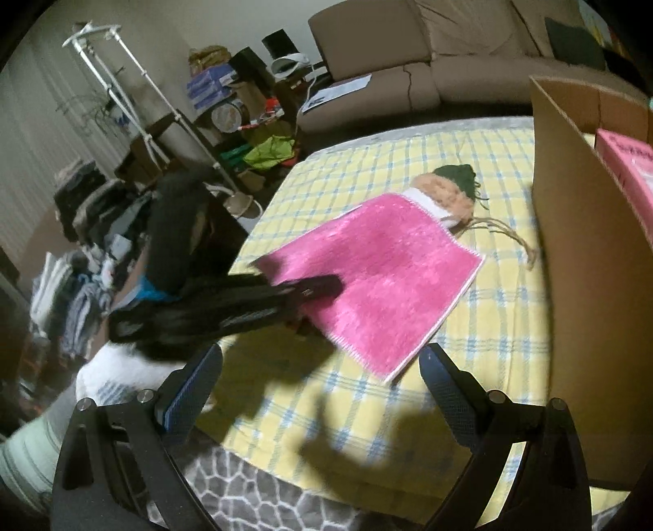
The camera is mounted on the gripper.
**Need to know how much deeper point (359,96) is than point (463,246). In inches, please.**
22.5 inches

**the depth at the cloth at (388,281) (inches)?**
8.6 inches

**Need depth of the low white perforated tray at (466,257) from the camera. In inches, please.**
I can't answer that: there isn't a low white perforated tray in the photo.

